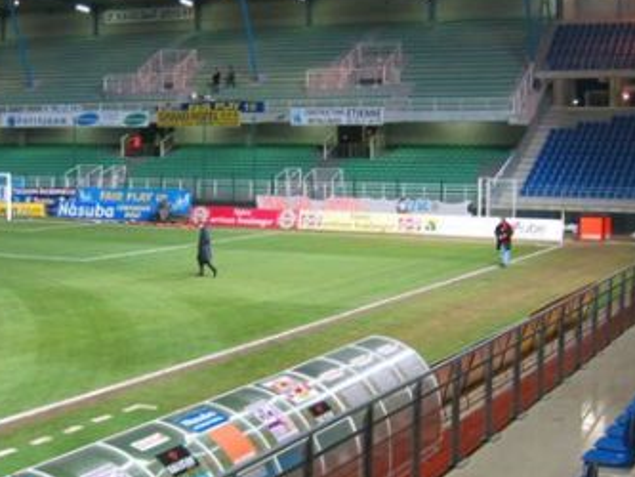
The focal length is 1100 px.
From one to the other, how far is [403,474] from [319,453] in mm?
2132

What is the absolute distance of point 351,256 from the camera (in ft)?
126

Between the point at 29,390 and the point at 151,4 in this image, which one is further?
the point at 151,4

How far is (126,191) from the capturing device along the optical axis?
54983 millimetres

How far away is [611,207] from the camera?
4734 cm

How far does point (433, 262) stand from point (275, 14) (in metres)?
35.7

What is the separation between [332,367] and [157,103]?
5258 centimetres

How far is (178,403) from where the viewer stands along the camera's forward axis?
1659 centimetres

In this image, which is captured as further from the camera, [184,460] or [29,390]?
[29,390]

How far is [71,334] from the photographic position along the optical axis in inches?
879

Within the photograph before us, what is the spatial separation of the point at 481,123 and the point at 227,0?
19.1 meters

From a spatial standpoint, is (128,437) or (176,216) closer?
(128,437)

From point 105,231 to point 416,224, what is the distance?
536 inches

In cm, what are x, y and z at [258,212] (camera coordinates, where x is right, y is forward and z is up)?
(-279, 5185, 121)

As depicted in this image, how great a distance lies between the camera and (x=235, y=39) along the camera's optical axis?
6785 cm

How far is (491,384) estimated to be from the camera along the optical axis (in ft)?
40.0

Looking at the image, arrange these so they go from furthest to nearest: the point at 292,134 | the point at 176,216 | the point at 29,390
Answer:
the point at 292,134 > the point at 176,216 > the point at 29,390

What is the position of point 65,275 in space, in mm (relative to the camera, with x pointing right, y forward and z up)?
(-7329, 31801, -1083)

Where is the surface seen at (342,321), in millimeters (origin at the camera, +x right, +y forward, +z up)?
(545, 24434, -1838)

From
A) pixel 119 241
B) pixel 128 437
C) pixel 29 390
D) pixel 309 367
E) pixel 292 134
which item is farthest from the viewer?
pixel 292 134

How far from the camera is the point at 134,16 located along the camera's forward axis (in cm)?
7258

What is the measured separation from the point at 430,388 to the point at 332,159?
49058mm

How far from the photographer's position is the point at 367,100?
58.7 meters
